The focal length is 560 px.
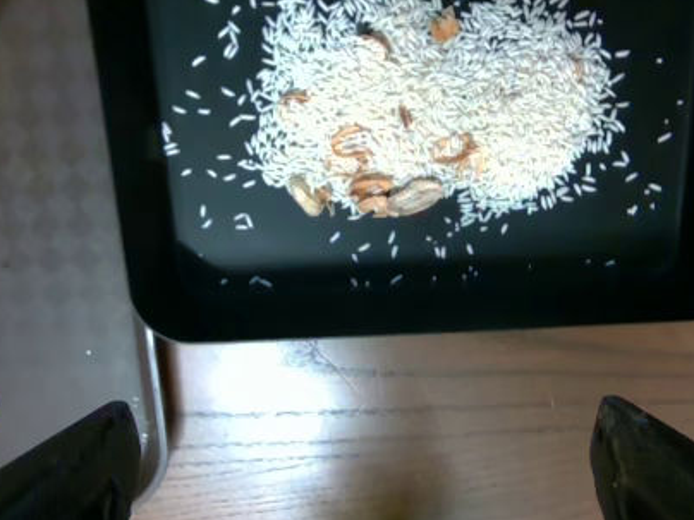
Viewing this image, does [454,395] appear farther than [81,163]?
Yes

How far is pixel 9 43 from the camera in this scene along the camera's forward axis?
25.1 cm

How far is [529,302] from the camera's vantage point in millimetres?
271

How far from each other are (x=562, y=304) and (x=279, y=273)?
0.139 m

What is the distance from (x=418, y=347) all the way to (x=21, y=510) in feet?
0.772

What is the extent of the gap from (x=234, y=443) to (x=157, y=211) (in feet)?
0.440

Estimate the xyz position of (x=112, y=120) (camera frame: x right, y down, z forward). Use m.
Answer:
(-0.100, -0.060, 0.237)

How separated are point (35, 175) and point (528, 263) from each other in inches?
9.62

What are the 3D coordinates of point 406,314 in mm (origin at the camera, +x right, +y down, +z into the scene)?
(28, 26, 267)

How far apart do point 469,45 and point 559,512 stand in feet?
0.854

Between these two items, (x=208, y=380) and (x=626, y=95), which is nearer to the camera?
(x=626, y=95)

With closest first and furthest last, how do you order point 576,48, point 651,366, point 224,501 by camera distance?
1. point 576,48
2. point 651,366
3. point 224,501

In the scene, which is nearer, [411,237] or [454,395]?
[411,237]

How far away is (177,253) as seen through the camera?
10.90 inches

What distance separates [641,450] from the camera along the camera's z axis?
7.5 cm

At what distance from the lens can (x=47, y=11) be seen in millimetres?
247

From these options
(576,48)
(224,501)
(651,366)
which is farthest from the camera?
(224,501)

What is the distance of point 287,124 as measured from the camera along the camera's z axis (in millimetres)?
259

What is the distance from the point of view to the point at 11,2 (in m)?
0.246

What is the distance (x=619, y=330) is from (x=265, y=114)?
0.691 ft

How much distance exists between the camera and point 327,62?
25.1 cm

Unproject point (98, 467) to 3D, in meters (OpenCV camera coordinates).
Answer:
(-0.039, 0.033, 0.089)

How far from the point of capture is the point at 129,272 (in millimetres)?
248
